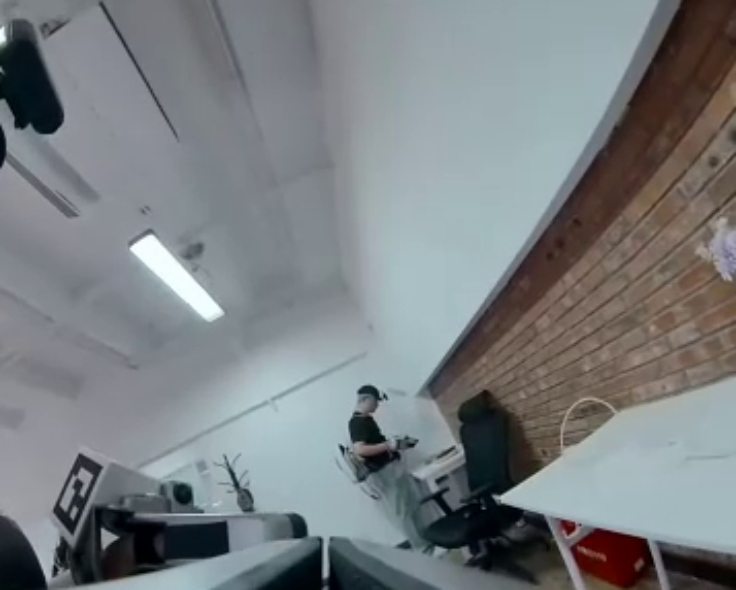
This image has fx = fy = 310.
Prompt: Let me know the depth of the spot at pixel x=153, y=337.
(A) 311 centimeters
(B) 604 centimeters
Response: A

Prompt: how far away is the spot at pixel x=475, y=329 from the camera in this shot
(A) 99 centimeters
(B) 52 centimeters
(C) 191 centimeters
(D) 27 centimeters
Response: C

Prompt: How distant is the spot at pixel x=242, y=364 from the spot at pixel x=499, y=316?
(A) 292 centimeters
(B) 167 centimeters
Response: A

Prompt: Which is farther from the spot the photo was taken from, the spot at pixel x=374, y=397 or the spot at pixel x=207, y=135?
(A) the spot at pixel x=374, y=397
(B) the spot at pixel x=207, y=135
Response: A

